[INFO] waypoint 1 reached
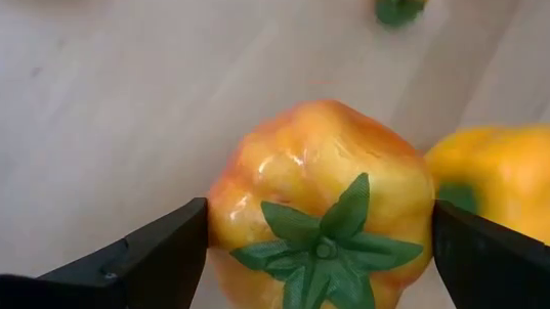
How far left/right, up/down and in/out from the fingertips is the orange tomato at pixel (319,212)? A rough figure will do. right by 1 mm; up by 11 mm; back by 18 mm
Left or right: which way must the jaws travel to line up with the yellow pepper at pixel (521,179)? right
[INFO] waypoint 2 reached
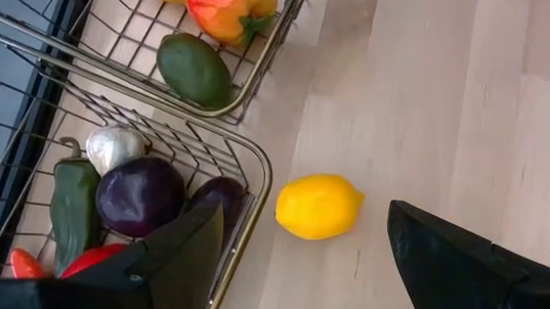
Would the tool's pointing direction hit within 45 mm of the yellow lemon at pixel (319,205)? no
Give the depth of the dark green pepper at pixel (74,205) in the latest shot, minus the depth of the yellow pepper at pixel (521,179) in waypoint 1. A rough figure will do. 127 mm
